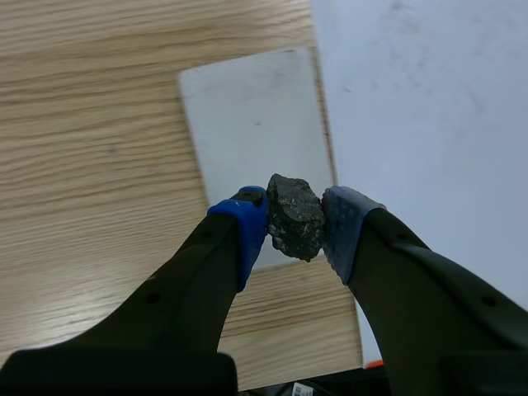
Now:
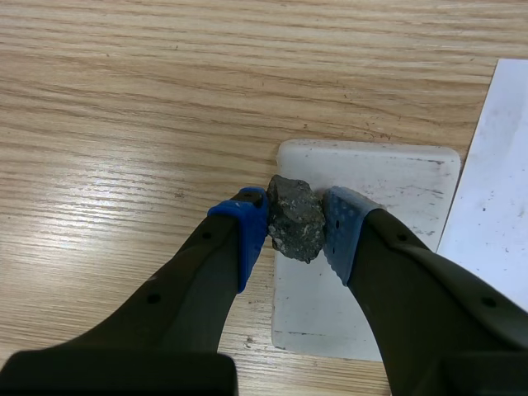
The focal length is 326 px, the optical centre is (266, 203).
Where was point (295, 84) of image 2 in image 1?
[180, 36]
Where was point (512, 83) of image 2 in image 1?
out of view
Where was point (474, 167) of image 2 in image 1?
[327, 62]
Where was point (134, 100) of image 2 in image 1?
[61, 79]
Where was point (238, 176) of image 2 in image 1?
[157, 120]
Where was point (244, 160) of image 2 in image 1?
[158, 105]
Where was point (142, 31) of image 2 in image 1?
[58, 26]
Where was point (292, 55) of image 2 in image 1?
[172, 17]
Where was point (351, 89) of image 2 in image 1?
[220, 30]
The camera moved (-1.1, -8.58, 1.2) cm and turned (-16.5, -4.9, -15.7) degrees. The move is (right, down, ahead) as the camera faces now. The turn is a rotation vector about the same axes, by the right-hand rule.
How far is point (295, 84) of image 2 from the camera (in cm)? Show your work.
Same point in image 1: (180, 36)
Lens distortion: small
Without the rotation = (180, 36) rotated by (16.5, 4.9, 15.7) degrees = (266, -122)
Disparity in y = -122 - 84 = -206 px
Pixels from centre = -122 - 203 = -325 px
Depth = (focal length * move down - pixels from centre * move ahead) / disparity = (326 * (-8.58) - (-325) * 1.2) / (-206) = (-2797.08 - (-390)) / (-206) = -2407.08 / (-206) = 11.7 cm
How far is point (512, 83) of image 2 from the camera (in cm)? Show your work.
Same point in image 1: out of view, so can't triangulate
Estimated depth: about 10.7 cm
